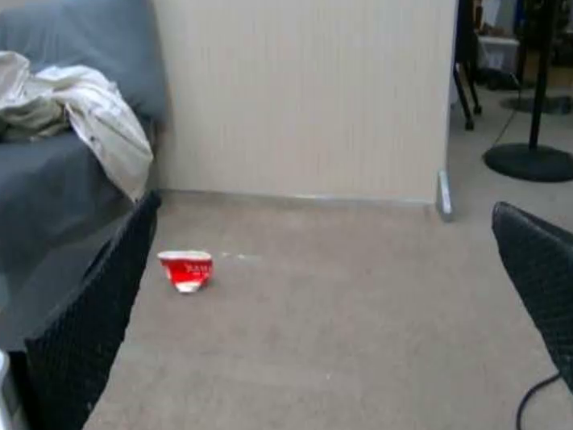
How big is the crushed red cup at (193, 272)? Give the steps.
Real size ≈ 13.3 cm
Endpoints: (165, 272), (212, 272)
Size in pixels = 212 − 165 = 47 px
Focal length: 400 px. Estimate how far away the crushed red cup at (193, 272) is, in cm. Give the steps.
Depth = focal length × real size / size in pixels = 400 × 13.3 / 47 = 113.2 cm
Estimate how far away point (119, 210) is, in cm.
139.7
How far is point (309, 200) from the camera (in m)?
1.580
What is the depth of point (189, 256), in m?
1.076
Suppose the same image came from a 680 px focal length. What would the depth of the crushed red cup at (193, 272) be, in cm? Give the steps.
Depth = focal length × real size / size in pixels = 680 × 13.3 / 47 = 192.4 cm
